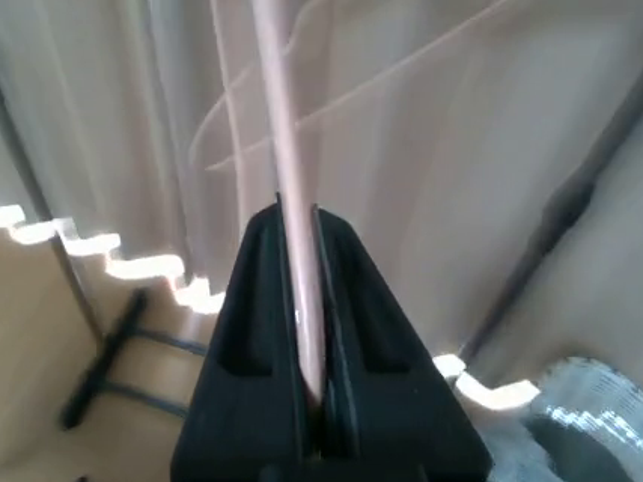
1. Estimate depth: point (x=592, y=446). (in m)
0.894 metres.
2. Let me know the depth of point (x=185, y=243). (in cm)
120.8 centimetres.
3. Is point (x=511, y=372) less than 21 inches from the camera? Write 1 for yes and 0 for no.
0
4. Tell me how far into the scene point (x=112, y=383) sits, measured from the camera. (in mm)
1109 millimetres.
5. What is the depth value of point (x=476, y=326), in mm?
1215 millimetres.
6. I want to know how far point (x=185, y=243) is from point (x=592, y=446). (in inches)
36.7 inches.
